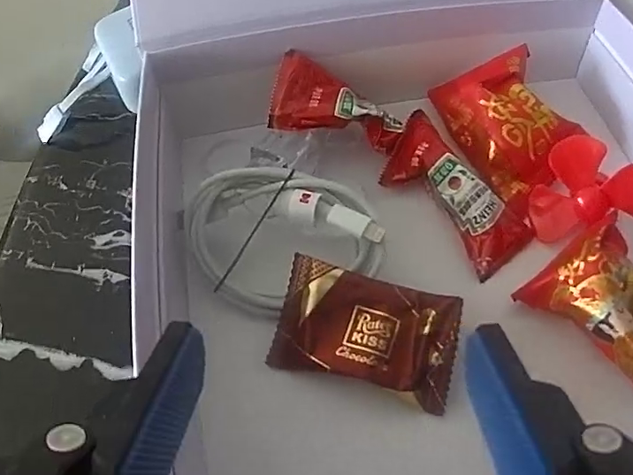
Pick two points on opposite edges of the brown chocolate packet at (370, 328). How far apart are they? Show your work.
Physical size ≈ 3.5 cm
Endpoints: (356, 379), (383, 281)
Size in pixels = √((383 − 356)² + (379 − 281)²) = 102 px
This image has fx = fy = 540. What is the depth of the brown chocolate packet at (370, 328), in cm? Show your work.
Depth = focal length × physical size / size in pixels = 540 × 3.5 / 102 = 18.5 cm
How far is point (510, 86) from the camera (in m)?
0.227
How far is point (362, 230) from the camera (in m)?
0.192
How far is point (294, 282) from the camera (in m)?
0.188
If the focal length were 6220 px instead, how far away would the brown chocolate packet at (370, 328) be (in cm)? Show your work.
Depth = focal length × physical size / size in pixels = 6220 × 3.5 / 102 = 213.4 cm
